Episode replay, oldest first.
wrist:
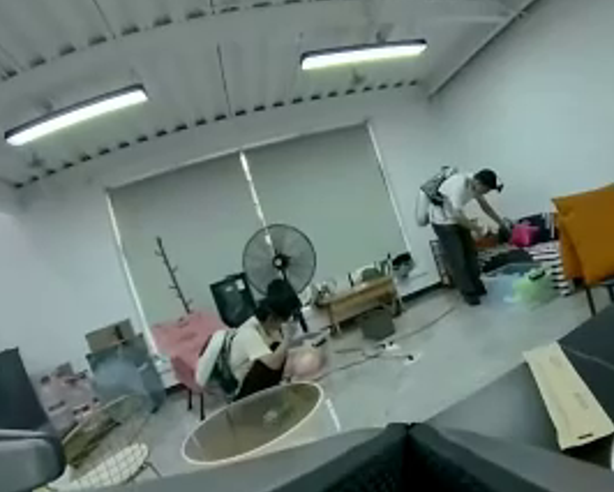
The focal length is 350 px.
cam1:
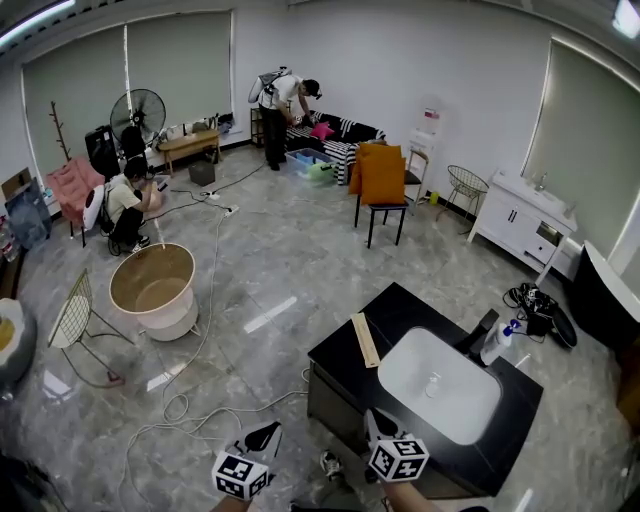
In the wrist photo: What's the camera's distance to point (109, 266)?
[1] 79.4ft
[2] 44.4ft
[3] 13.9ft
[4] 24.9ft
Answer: 3
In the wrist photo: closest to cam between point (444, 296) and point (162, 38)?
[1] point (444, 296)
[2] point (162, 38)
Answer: 2
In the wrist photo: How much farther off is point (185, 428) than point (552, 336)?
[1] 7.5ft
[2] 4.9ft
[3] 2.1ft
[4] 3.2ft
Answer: 4
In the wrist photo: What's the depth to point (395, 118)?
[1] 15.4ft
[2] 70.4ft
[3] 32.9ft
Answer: 1
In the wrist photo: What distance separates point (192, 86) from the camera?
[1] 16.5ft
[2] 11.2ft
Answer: 2
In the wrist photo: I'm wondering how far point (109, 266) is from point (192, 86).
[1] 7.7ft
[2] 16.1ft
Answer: 1
